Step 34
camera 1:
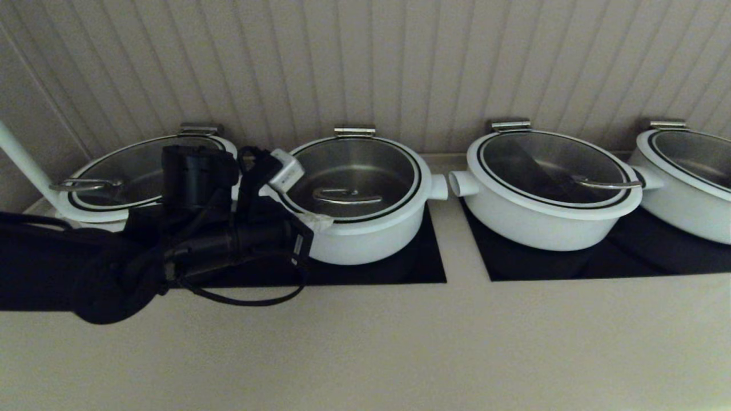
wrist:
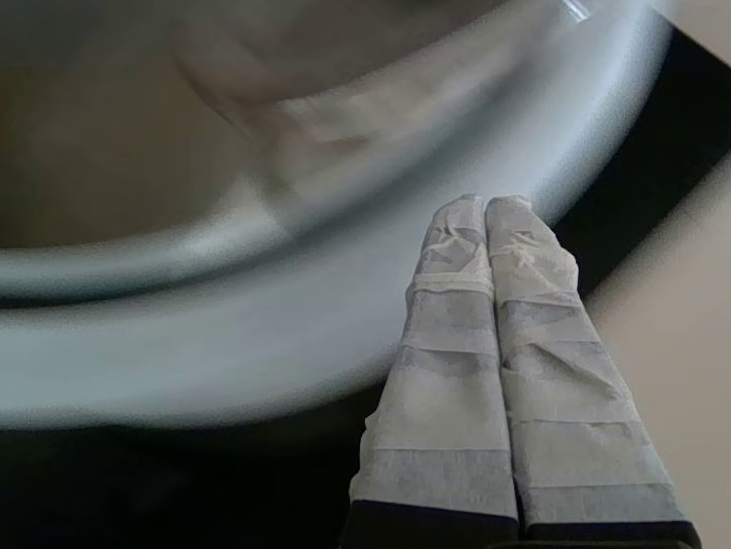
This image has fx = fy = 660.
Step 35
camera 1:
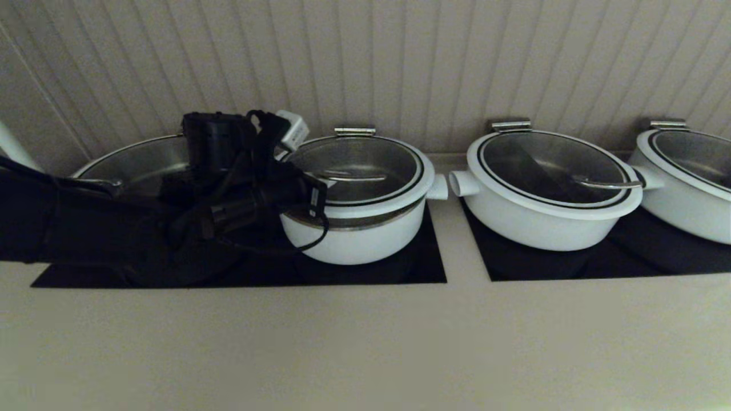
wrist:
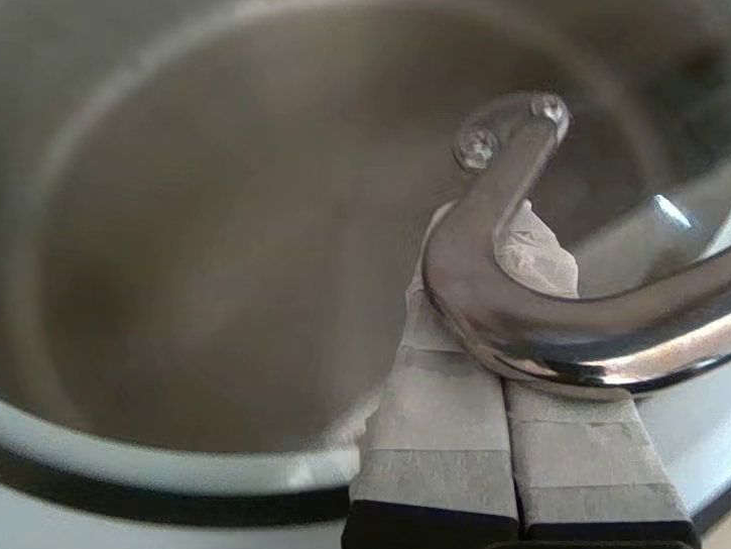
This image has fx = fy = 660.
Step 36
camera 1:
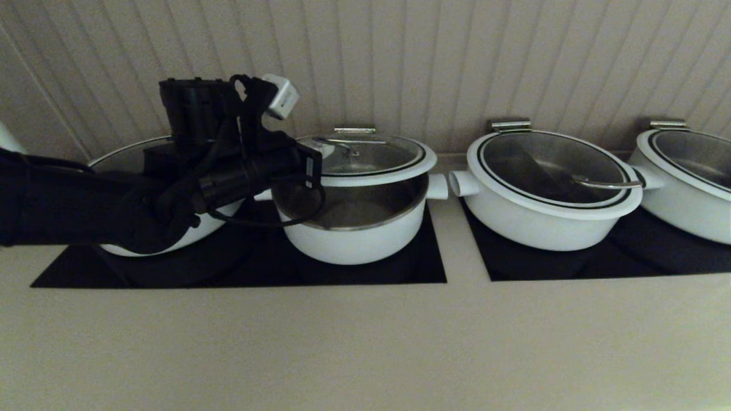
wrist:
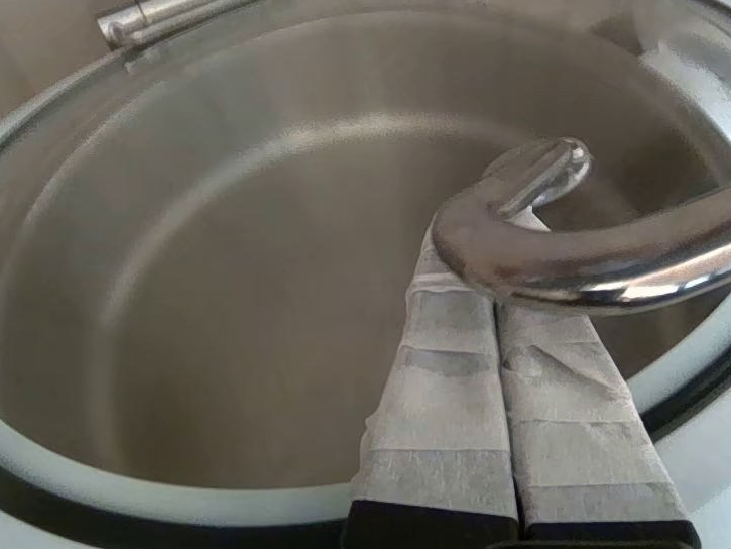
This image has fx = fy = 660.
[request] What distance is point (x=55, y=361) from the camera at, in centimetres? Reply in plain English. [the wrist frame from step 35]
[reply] Measured from the camera, point (x=55, y=361) is 27.8 cm away.
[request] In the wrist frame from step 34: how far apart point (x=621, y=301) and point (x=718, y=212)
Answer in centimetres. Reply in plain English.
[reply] The distance of point (x=621, y=301) from point (x=718, y=212) is about 6.8 cm.
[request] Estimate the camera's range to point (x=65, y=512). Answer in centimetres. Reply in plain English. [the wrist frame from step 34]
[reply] Along the camera's viewing axis, point (x=65, y=512) is 25.4 cm out.
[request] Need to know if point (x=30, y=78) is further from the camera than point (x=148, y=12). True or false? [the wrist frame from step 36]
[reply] true
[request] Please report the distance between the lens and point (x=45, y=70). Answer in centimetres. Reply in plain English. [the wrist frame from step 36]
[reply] Point (x=45, y=70) appears at a camera distance of 42.5 cm.
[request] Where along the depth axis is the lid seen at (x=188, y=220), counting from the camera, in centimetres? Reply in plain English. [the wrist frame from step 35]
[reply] The distance from the camera to the lid seen at (x=188, y=220) is 33.7 cm.
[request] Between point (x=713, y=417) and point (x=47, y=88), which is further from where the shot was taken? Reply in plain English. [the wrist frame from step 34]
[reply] Measured from the camera, the farther of point (x=47, y=88) and point (x=713, y=417) is point (x=47, y=88).
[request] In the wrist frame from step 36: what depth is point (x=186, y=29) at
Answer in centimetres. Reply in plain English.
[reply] The distance between the lens and point (x=186, y=29) is 36.6 cm.
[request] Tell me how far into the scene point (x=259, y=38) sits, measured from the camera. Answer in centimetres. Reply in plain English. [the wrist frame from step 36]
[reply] The z-distance from the camera to point (x=259, y=38) is 36.8 cm.
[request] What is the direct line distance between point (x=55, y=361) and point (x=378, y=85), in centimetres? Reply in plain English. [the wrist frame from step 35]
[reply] A string stretched from point (x=55, y=361) to point (x=378, y=85) would measure 20.5 cm.
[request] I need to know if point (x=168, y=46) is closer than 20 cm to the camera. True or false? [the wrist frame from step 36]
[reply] false
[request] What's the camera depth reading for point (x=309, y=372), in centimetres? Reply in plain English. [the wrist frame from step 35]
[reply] From where the picture was taken, point (x=309, y=372) is about 29.4 cm away.
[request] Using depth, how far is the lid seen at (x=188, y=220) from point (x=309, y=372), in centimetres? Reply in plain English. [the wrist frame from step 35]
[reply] Between the lid seen at (x=188, y=220) and point (x=309, y=372), the distance is 10.5 cm.
